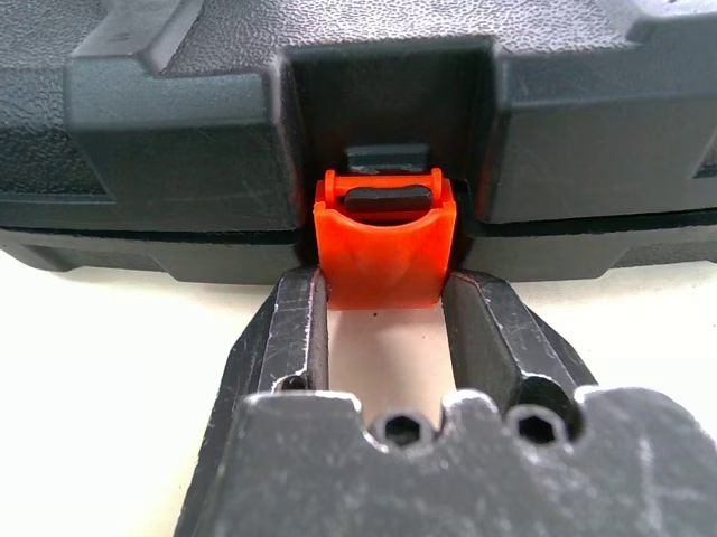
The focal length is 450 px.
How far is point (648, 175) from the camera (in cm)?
7.2
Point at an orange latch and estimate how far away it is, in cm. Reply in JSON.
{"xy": [382, 256], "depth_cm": 8.7}
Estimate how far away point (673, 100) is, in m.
0.060
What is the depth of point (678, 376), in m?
0.100
